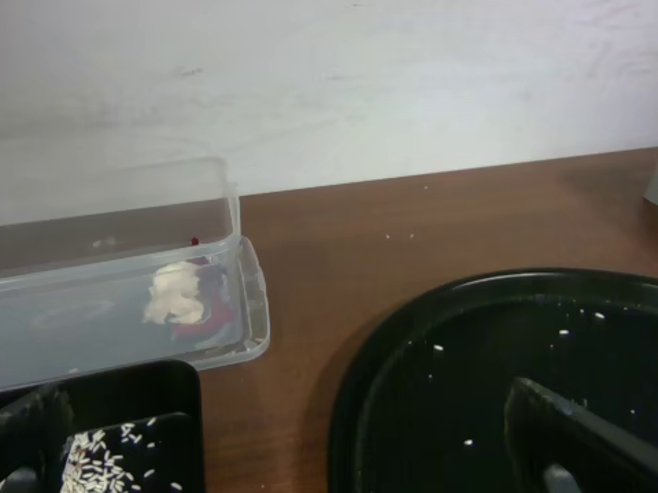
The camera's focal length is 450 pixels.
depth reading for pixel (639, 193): 0.576 metres.
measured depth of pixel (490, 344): 0.346 metres.
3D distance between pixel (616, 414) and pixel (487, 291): 0.125 metres.
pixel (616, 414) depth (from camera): 0.291 metres.
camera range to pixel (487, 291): 0.386 metres.
